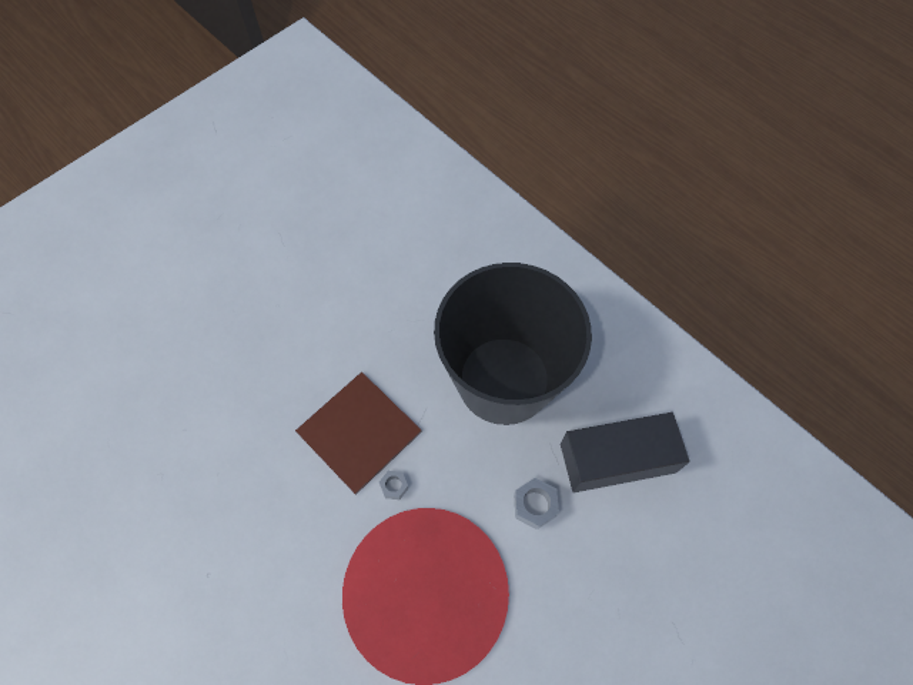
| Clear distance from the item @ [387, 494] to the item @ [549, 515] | 3 inches |
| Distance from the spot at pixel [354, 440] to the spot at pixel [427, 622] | 5 inches |
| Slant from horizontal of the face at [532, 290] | 80° |
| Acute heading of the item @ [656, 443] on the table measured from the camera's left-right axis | 11° |
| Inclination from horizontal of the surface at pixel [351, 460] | 0° |
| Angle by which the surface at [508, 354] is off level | 0° |
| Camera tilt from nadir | 25° |
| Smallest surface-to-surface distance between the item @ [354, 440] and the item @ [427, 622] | 1 inch |
